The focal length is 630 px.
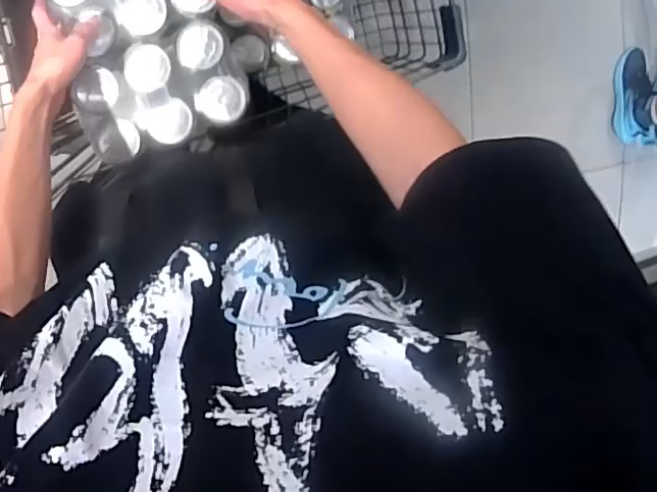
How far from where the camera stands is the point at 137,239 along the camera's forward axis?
51.0 cm

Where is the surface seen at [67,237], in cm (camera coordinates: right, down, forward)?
(-23.2, -0.4, 52.8)

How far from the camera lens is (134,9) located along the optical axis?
0.63m

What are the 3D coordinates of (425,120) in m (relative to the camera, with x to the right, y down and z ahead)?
(0.074, -0.087, 0.451)

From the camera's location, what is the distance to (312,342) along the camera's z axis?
362 mm

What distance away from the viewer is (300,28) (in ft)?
1.72

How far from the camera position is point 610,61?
162.1 cm

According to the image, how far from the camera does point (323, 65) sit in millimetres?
505

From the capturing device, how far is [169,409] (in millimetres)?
307

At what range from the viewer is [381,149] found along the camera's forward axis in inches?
18.28

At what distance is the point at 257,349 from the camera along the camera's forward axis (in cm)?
37.2
